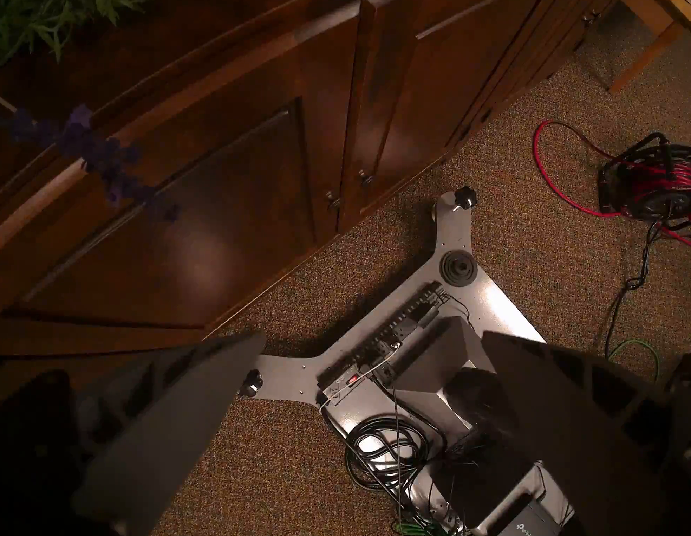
**Which is farther out, the spot at column 683, row 355 or the spot at column 288, row 396?**
The spot at column 683, row 355.

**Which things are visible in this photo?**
A wooden cabinet, a metal base carrying electronics and coiled cables, a reel with a red cord, a purple flower, green foliage and two dark gripper fingers can be seen above a carpeted floor.

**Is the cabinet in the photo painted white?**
No, it is dark brown wood.

**Camera distance of the spot at column 426, row 219?**
Approximately 989mm.

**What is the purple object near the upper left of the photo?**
A sprig of purple flowers.

**What's the distance to the spot at column 467, row 359 from the camera position?**
Approximately 727mm.

**What distance is the carpet at column 266, row 503 from the camera at?**
Approximately 836mm.

